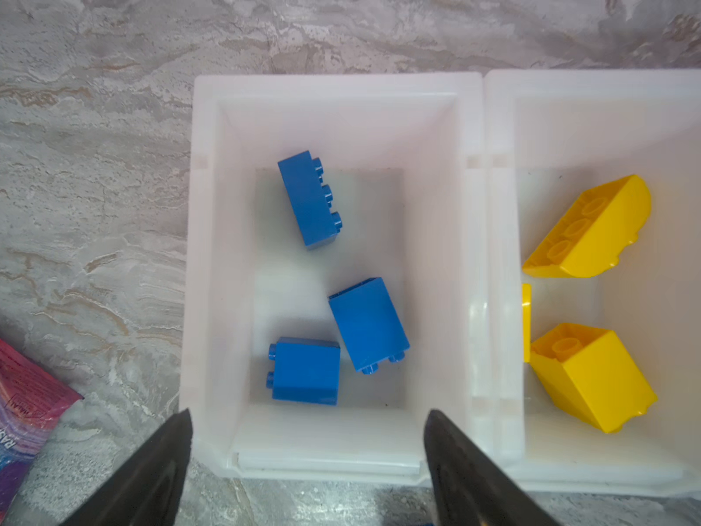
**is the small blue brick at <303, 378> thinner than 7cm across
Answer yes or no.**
Yes.

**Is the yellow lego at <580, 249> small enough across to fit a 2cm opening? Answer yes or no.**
No.

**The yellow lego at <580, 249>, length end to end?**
6.6cm.

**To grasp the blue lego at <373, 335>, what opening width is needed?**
3.1cm.

